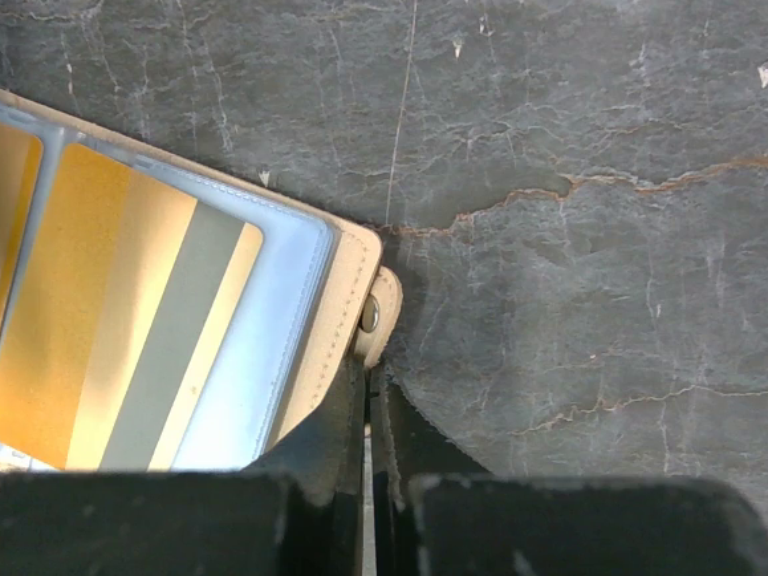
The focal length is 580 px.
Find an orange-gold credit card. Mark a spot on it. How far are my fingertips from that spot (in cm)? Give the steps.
Where the fingertips would meet: at (369, 369), depth: about 15.0 cm
Orange-gold credit card: at (141, 259), depth: about 14.4 cm
Ahead = object depth - fingertip depth = 14.4 - 15.0 = -0.6 cm
Right of the fingertips: about -5.7 cm
Down from the fingertips: about -2.8 cm
Distance = sqrt(ahead^2 + right^2 + down^2) = sqrt((-0.6)^2 + (-5.7)^2 + (-2.8)^2) = 6.4 cm
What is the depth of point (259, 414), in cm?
15.0
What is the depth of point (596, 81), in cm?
13.7
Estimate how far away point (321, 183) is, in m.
0.15
